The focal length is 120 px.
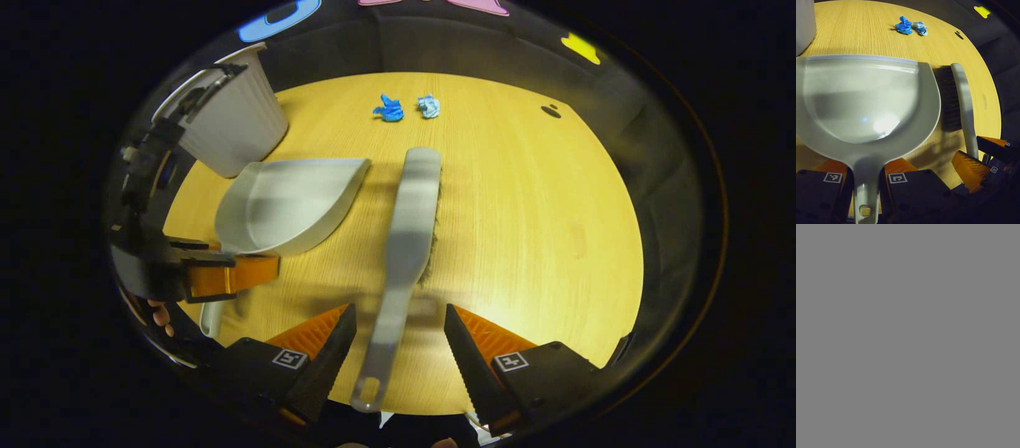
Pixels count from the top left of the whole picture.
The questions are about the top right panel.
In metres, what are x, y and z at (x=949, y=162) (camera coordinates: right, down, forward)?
(0.101, 0.120, 0.223)

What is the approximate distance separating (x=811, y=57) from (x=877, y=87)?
11.4cm

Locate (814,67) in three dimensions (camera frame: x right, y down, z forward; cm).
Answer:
(-12.6, -7.4, 11.2)

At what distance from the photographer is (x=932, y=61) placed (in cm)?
23.4

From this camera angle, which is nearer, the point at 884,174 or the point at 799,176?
the point at 799,176

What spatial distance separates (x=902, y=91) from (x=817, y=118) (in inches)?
4.99

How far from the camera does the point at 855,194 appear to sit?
0.080 meters

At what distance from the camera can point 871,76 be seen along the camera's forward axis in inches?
5.89

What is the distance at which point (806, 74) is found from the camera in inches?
4.21

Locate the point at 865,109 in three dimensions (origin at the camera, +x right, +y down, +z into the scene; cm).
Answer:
(-5.7, -0.3, 14.5)

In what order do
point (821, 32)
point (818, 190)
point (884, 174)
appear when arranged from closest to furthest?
point (818, 190), point (884, 174), point (821, 32)

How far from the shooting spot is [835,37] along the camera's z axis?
5.61 inches

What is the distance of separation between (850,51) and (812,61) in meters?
0.069

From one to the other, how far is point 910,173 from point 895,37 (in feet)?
0.867

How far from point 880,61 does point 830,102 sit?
9.8cm

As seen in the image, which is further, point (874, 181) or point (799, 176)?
point (874, 181)

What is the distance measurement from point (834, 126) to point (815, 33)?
21.6cm

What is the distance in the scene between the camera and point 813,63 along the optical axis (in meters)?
0.109

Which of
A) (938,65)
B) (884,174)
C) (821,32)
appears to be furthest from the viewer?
(938,65)

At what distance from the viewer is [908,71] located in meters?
0.173

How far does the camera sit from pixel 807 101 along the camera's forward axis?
10.9 centimetres

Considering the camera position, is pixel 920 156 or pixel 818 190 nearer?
pixel 818 190

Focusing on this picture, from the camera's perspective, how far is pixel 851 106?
13.7cm
